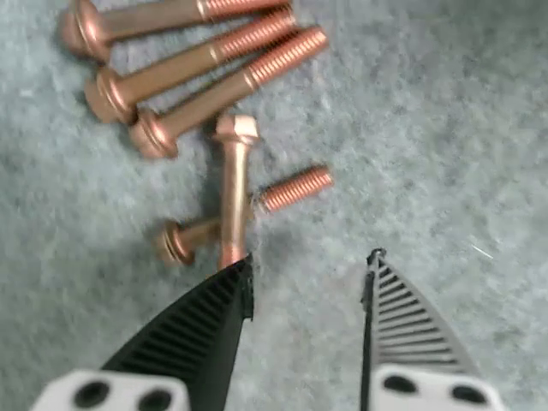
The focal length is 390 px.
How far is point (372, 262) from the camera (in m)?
0.121
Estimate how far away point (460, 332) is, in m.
0.176
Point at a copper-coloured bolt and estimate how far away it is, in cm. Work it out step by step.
Pixel: (155, 133)
Opposite edges: (134, 145), (301, 63)
Size in pixels = √((301 - 134)² + (145 - 63)²) = 186 px
Real size ≈ 6.5 cm
Distance from the camera = focal length × real size / size in pixels = 390 × 6.5 / 186 = 13.6 cm
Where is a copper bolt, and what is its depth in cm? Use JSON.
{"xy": [90, 32], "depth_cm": 12.6}
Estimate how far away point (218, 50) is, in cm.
13.0
